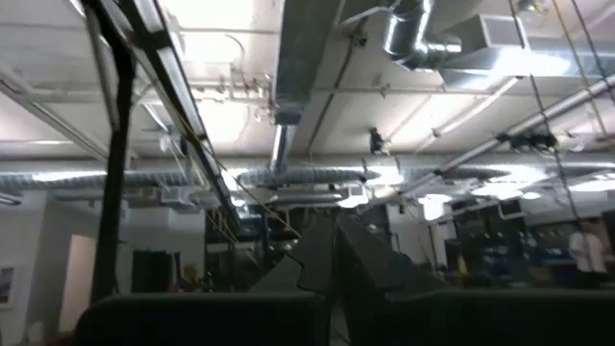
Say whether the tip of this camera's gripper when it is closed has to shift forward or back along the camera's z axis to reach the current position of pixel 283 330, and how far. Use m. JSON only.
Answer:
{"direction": "back", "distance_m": 0.074}

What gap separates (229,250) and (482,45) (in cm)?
407.0

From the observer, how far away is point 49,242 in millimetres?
4403

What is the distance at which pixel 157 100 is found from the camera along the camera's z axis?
3313 millimetres

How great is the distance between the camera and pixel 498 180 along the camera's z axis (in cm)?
511.1

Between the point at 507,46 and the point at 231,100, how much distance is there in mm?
2416

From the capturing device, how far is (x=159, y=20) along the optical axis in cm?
142.9

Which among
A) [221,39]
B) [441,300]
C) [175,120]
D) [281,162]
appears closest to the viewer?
[441,300]

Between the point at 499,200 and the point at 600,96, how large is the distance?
3061 mm

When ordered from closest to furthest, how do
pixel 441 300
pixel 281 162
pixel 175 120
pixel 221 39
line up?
1. pixel 441 300
2. pixel 175 120
3. pixel 221 39
4. pixel 281 162

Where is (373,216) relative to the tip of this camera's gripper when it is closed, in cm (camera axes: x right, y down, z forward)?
(115.0, 68.4, 513.3)

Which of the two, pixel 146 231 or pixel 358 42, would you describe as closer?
pixel 358 42

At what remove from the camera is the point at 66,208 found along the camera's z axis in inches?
187.80

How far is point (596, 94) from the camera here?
2.429 m

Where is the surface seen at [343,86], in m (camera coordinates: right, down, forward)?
(0.432, -0.966, 3.427)

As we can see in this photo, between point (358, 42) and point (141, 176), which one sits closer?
point (358, 42)

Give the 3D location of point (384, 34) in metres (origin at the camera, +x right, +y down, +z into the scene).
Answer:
(0.582, -1.016, 2.239)

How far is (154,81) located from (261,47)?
1.178 m

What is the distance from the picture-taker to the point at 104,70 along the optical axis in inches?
31.19

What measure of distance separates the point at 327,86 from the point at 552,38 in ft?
6.454

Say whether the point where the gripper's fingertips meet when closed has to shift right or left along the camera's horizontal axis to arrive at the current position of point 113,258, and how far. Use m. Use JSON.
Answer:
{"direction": "left", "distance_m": 0.476}

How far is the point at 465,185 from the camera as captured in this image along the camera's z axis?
17.443ft

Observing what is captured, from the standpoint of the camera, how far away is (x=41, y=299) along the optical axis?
411.2cm

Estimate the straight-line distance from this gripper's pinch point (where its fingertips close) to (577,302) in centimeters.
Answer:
7.6

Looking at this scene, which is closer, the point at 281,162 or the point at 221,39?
the point at 221,39

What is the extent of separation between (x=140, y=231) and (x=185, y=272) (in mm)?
1006

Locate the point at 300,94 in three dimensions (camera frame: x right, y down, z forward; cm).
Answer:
(-3.5, -70.8, 275.4)
